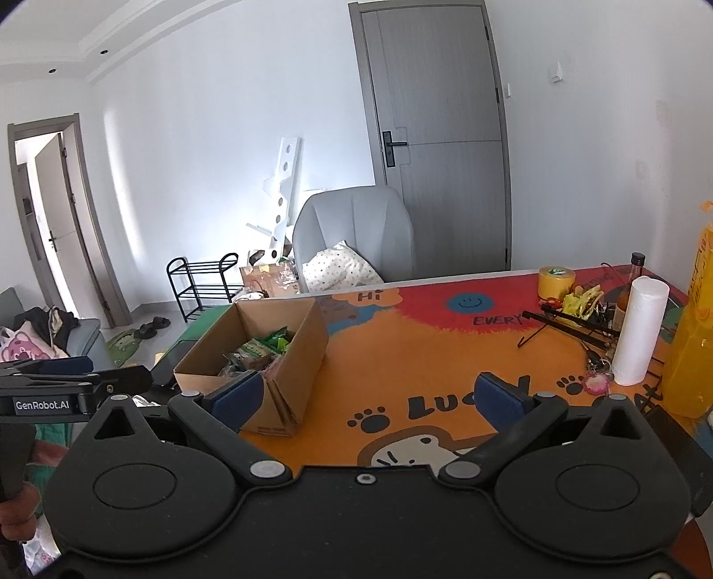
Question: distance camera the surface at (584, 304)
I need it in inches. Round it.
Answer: About 20 inches.

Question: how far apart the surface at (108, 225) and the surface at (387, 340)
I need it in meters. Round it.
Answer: About 3.00 meters.

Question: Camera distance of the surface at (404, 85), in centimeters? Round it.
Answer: About 180 centimeters.

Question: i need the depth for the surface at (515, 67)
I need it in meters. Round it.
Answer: About 1.39 meters.

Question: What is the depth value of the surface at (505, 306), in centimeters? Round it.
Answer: About 62 centimeters.

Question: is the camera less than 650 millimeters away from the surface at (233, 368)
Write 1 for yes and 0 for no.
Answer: 1

